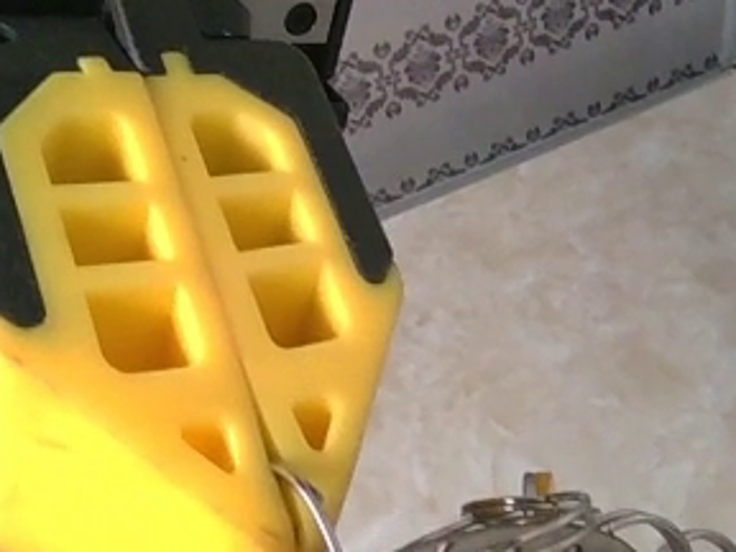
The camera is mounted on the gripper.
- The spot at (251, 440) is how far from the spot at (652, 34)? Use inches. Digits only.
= 32.8
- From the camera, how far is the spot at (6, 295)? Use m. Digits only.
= 0.101
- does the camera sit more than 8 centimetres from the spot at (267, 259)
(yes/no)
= yes
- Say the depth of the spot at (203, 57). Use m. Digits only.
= 0.131
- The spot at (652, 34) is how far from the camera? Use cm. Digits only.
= 86.6
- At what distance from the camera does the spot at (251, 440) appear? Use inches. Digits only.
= 4.1
